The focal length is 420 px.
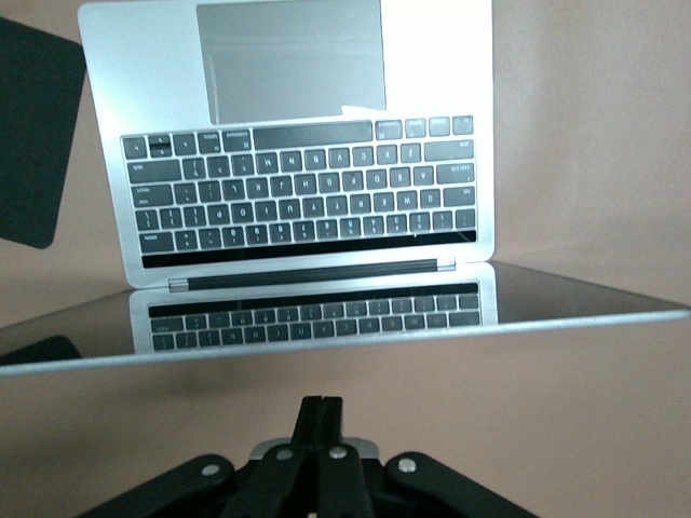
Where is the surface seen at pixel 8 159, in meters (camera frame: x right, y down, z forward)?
(-0.263, -0.081, 0.321)

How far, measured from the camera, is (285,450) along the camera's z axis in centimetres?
11.8

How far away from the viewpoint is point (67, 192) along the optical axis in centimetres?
32.8

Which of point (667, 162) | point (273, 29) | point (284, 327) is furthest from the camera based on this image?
point (667, 162)

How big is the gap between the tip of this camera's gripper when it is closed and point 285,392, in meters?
0.22

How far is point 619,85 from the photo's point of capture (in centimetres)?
33.3

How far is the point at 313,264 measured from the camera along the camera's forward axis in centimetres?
34.2

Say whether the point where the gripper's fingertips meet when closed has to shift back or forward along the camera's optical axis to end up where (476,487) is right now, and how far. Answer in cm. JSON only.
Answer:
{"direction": "back", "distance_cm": 6.4}

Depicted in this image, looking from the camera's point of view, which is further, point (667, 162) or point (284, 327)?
point (667, 162)

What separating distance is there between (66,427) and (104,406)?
0.04m

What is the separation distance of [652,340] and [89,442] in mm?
516

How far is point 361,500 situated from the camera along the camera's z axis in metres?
0.09

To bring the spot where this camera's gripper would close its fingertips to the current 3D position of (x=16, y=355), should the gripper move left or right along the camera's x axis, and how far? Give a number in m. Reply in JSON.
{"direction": "left", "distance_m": 0.153}

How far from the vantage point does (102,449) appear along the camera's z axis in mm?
371

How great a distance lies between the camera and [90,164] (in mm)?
325

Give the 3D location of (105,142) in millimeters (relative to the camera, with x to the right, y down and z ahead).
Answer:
(-185, -92, 316)

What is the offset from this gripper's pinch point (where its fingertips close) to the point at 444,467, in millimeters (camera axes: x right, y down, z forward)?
(35, -9, -55)

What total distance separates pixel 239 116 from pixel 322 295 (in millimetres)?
150

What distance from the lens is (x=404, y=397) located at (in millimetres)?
376

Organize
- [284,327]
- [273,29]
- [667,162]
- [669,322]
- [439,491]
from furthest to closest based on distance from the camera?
1. [669,322]
2. [667,162]
3. [273,29]
4. [284,327]
5. [439,491]

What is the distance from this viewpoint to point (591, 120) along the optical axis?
0.34 meters

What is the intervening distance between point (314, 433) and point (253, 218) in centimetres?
22.8

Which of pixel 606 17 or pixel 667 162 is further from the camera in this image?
pixel 667 162

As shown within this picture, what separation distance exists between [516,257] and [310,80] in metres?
0.22

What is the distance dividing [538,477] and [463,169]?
0.30 metres

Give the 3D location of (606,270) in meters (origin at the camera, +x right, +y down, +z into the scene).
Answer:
(0.225, 0.006, 0.363)

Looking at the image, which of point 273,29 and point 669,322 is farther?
point 669,322
